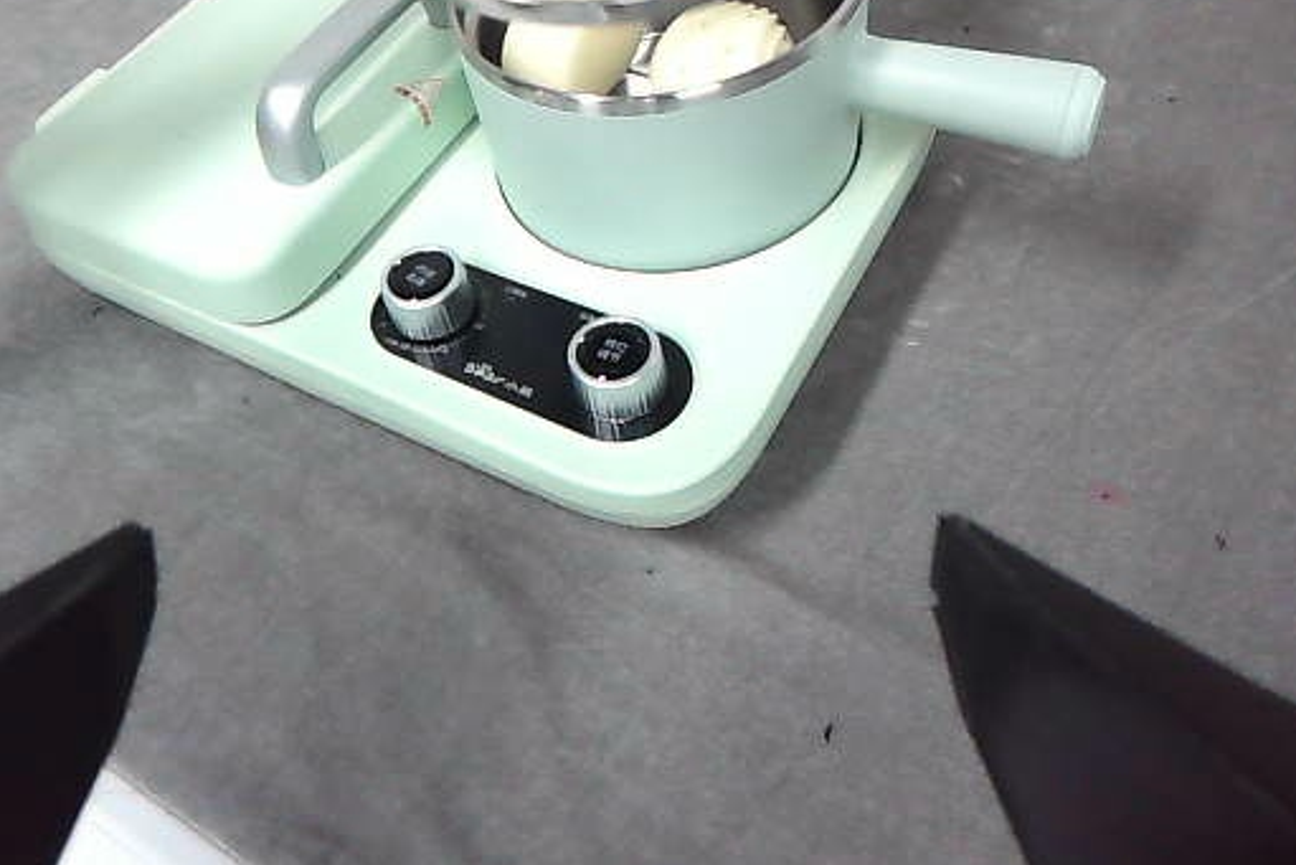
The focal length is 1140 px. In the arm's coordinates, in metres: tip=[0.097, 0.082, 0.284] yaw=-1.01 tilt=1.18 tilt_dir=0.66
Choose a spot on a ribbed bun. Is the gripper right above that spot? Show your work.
Ribbed bun: pixel (724, 46)
Spot straight below the gripper: below the picture
Offset right in the picture ≈ 0.036 m
Offset up in the picture ≈ 0.290 m
Picture right, in the arm's axes = (cos(yaw), sin(yaw)) = (cos(-1.01), sin(-1.01)) = (0.532, -0.847)
Picture up, in the arm's axes = (-sin(yaw), cos(yaw)) = (0.847, 0.532)
Move = offset right · picture right + offset up · picture up = 0.036 · (0.532, -0.847) + 0.290 · (0.847, 0.532) = (0.265, 0.124) m
Goal = tip + move = (0.097, 0.082) + (0.265, 0.124) = (0.362, 0.206) m
Length of the move = √(0.265² + 0.124²) = 0.293 m
Lined up (within 0.02 m)? 0.293 ≥ 0.02, so no
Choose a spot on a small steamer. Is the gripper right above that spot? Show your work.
Small steamer: pixel (675, 145)
Spot straight below the gripper: below the picture
Offset right in the picture ≈ 0.013 m
Offset up in the picture ≈ 0.247 m
Picture right, in the arm's axes = (cos(yaw), sin(yaw)) = (cos(-1.01), sin(-1.01)) = (0.532, -0.847)
Picture up, in the arm's axes = (-sin(yaw), cos(yaw)) = (0.847, 0.532)
Move = offset right · picture right + offset up · picture up = 0.013 · (0.532, -0.847) + 0.247 · (0.847, 0.532) = (0.216, 0.120) m
Goal = tip + move = (0.097, 0.082) + (0.216, 0.120) = (0.313, 0.202) m
Length of the move = √(0.216² + 0.120²) = 0.247 m
Lined up (within 0.02 m)? 0.247 ≥ 0.02, so no
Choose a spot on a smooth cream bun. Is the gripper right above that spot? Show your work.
Smooth cream bun: pixel (571, 34)
Spot straight below the gripper: below the picture
Offset right in the picture ≈ -0.020 m
Offset up in the picture ≈ 0.312 m
Picture right, in the arm's axes = (cos(yaw), sin(yaw)) = (cos(-1.01), sin(-1.01)) = (0.532, -0.847)
Picture up, in the arm's axes = (-sin(yaw), cos(yaw)) = (0.847, 0.532)
Move = offset right · picture right + offset up · picture up = -0.020 · (0.532, -0.847) + 0.312 · (0.847, 0.532) = (0.254, 0.183) m
Goal = tip + move = (0.097, 0.082) + (0.254, 0.183) = (0.351, 0.265) m
Length of the move = √(0.254² + 0.183²) = 0.313 m
Lined up (within 0.02 m)? 0.313 ≥ 0.02, so no
